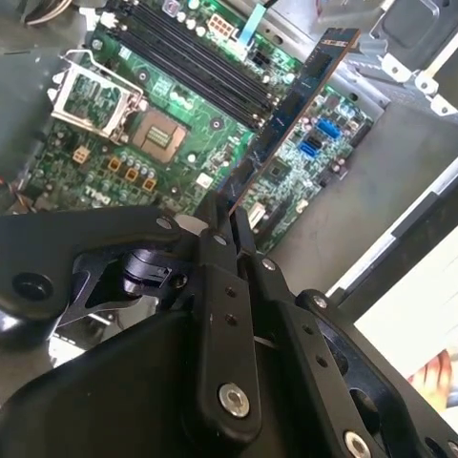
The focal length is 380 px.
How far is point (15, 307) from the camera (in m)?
0.07
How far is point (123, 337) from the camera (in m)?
0.07
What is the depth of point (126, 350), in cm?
7.2
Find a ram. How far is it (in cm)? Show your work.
Position in the image: (301, 95)
Opposite edges: (225, 198), (345, 28)
Size in pixels = sqrt((345 - 225)^2 + (198 - 28)^2) = 208 px
Real size: about 7.8 cm
Depth = focal length * real size / size in pixels = 380 * 7.8 / 208 = 14.2 cm
